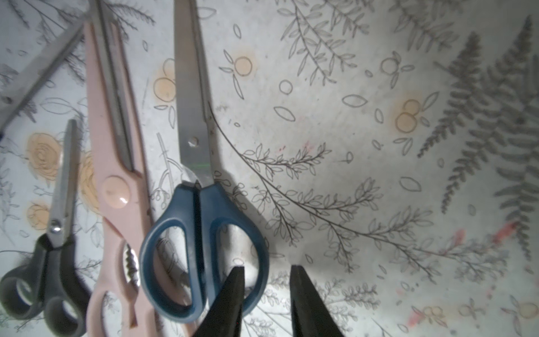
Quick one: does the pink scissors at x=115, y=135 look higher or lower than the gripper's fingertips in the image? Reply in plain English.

The pink scissors at x=115, y=135 is higher in the image.

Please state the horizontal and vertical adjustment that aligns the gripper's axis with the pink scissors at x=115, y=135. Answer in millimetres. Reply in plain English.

In the gripper's own frame, pointing the fingers straight at the pink scissors at x=115, y=135 calls for a shift of 80 millimetres left and 58 millimetres up.

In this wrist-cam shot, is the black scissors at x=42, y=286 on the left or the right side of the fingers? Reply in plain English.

To grasp the black scissors at x=42, y=286, the jaws have to slide left.

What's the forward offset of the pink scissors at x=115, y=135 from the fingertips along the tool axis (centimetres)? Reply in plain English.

Along the tool axis, the pink scissors at x=115, y=135 sits beyond the tool tip by 3 centimetres.

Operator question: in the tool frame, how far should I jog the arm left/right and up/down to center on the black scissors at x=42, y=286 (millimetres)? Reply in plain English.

The sideways and vertical offset from the gripper's axis to the black scissors at x=42, y=286 is 145 millimetres left and 29 millimetres down.

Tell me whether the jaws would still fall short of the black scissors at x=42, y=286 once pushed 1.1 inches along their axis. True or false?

False.

